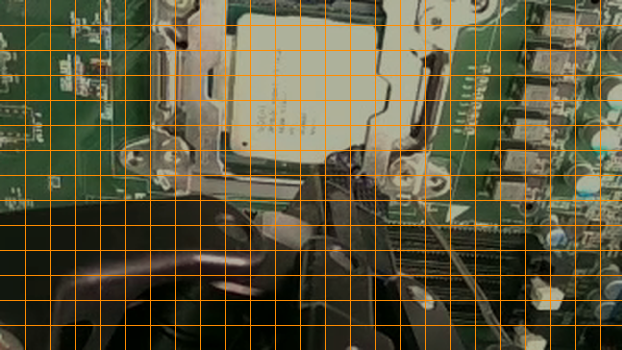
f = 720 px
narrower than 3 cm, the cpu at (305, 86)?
No.
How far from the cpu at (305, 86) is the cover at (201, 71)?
2.9 cm.
